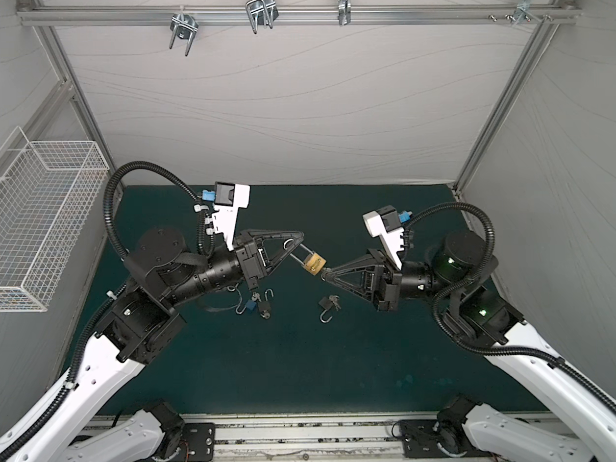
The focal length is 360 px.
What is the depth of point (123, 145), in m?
1.152
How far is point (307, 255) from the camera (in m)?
0.545
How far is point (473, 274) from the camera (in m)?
0.465
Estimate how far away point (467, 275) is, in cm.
48.2
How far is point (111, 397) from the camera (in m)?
0.447
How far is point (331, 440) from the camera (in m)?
0.769
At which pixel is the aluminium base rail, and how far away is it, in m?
(335, 440), 0.770 m
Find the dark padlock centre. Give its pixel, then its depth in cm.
(265, 312), 94.2 cm
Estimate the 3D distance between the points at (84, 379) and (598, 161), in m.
1.012
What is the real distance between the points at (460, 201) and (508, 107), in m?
0.361
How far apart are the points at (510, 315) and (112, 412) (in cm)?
54.8
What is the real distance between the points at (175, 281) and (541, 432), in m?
0.596
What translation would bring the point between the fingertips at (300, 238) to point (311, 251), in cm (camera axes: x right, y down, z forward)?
1.8, 2.1, 1.1
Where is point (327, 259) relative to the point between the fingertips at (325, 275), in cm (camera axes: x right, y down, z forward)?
0.1, -2.6, -1.5
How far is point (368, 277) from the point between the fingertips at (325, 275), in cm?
6.7
